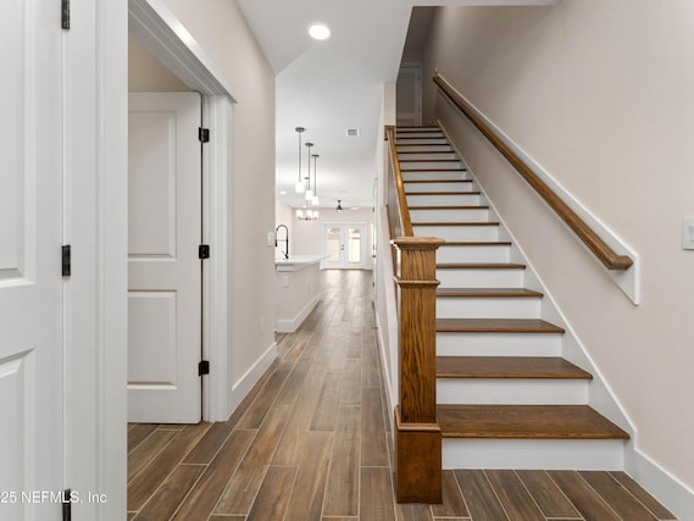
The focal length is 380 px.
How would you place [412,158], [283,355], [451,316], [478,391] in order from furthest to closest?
1. [412,158]
2. [283,355]
3. [451,316]
4. [478,391]

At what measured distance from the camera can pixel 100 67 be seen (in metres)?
1.25

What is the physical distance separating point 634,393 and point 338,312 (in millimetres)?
4612

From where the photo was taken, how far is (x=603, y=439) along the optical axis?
5.70 ft

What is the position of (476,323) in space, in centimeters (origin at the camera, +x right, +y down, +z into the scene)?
(84, 41, 242)

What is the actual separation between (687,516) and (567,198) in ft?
5.27

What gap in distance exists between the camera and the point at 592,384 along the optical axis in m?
1.98

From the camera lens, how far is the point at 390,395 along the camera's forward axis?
2.32 metres

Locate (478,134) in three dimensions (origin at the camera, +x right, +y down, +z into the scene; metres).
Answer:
(1.35, -1.29, 3.83)

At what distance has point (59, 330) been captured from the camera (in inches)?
44.7

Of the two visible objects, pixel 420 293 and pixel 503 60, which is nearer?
pixel 420 293

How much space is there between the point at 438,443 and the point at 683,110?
165cm

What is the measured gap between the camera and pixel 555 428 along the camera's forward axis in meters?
1.78

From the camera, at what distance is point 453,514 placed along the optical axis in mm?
1498

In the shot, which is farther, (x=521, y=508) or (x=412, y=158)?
(x=412, y=158)

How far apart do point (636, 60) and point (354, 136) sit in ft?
14.1

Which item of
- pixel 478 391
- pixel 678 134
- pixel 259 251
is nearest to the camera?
pixel 678 134

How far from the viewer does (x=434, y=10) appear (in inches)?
255

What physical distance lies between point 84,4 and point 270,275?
2.54 m

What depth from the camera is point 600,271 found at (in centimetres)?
195

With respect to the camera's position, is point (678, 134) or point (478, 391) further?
point (478, 391)

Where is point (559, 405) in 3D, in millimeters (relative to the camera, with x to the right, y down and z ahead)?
(1153, 788, 2008)

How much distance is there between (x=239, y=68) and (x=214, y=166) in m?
0.79
